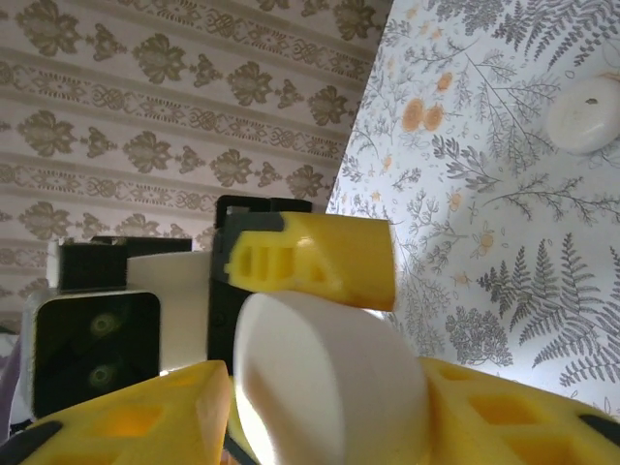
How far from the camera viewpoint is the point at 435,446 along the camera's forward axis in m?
0.074

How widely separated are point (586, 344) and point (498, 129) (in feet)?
0.621

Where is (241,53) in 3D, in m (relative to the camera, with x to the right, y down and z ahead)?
(-0.109, -0.273, 0.575)

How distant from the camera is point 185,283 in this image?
16.5cm

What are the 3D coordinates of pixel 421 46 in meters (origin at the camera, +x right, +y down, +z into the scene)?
(0.132, -0.226, 0.455)

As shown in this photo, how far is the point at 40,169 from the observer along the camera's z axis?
561mm

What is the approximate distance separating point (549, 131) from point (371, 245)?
0.242 meters

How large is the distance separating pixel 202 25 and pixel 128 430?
0.592 metres

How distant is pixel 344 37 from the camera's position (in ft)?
1.999

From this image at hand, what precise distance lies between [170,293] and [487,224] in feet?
0.922

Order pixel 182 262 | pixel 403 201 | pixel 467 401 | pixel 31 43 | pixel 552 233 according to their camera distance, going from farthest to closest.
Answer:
pixel 31 43 > pixel 403 201 > pixel 552 233 > pixel 182 262 > pixel 467 401

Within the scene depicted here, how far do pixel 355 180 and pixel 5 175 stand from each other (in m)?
0.517

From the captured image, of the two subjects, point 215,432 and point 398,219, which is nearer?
point 215,432

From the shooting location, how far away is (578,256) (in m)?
0.261

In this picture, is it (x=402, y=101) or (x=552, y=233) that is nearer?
(x=552, y=233)

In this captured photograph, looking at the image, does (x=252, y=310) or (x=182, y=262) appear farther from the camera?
(x=182, y=262)

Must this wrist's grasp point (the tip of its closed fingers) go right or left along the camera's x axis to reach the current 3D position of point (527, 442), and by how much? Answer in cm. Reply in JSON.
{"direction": "right", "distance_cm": 3.2}

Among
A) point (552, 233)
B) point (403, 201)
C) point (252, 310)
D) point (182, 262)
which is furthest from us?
point (403, 201)

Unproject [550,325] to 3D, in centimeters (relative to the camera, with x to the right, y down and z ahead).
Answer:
(17.4, 6.8, 27.3)

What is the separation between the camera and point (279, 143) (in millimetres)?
657

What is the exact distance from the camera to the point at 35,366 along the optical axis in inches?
4.65

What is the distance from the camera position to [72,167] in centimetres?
57.3

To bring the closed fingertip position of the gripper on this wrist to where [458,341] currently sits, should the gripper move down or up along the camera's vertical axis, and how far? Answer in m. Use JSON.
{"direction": "down", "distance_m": 0.066}

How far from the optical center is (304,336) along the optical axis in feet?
0.246

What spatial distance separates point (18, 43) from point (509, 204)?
618mm

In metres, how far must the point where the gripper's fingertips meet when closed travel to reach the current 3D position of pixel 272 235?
0.043

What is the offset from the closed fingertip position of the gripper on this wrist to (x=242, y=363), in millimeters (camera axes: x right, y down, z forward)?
(-20, -1, 7)
